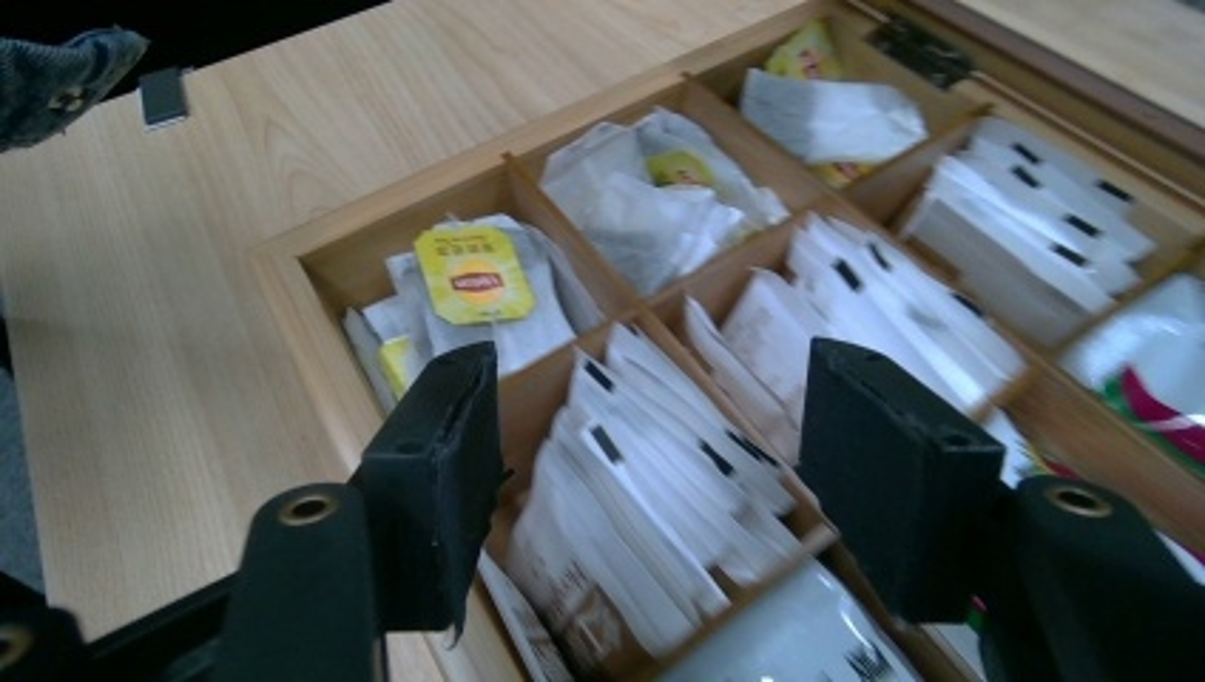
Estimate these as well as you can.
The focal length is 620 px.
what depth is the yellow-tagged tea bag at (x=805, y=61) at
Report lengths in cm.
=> 22.6 cm.
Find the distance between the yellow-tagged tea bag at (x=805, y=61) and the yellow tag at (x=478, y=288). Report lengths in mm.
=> 151 mm.
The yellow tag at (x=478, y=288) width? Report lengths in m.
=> 0.027 m.
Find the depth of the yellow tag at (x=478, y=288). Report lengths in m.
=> 0.170 m.
